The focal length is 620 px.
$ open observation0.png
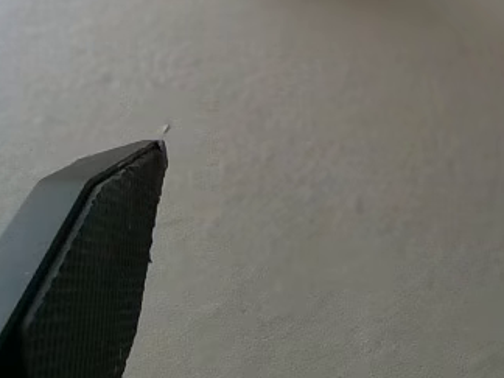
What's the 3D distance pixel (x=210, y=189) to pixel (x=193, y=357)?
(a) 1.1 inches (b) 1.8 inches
(b)
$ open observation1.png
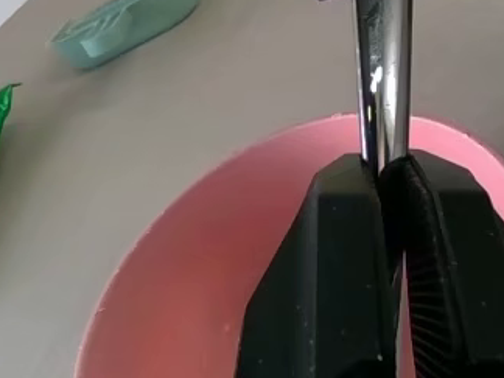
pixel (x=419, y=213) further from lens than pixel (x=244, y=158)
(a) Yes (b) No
(b)
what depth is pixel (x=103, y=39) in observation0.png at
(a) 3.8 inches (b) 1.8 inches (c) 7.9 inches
(c)
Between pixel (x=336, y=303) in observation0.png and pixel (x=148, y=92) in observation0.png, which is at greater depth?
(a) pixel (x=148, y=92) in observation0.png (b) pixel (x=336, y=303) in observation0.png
(a)
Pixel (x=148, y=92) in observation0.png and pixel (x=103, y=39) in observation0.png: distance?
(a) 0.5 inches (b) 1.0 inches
(b)
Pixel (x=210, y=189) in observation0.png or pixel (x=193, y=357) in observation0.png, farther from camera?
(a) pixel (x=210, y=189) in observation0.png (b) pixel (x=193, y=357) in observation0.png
(a)
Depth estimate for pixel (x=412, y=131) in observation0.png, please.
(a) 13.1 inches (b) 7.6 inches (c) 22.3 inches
(b)
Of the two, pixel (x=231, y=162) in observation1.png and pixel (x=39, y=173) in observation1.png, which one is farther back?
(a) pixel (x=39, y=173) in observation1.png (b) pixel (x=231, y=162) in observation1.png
(a)
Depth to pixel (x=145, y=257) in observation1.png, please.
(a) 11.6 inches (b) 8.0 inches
(b)
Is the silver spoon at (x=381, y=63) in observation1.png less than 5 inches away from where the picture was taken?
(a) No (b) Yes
(b)
